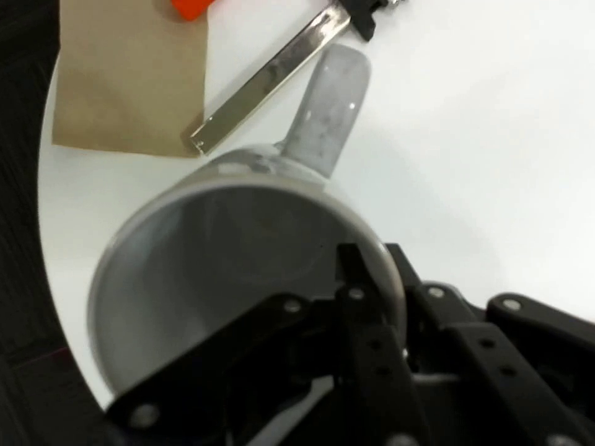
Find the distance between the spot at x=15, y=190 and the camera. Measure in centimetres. I'd say 108.7 cm.
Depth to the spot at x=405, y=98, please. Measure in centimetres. It's about 31.3 cm away.
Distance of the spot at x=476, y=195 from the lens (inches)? 12.7 in, roughly.
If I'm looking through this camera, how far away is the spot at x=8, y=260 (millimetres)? Roughly 1114 mm.
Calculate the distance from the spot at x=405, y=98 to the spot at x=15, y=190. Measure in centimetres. Estimated: 108.3 cm.
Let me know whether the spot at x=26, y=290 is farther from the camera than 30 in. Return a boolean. True
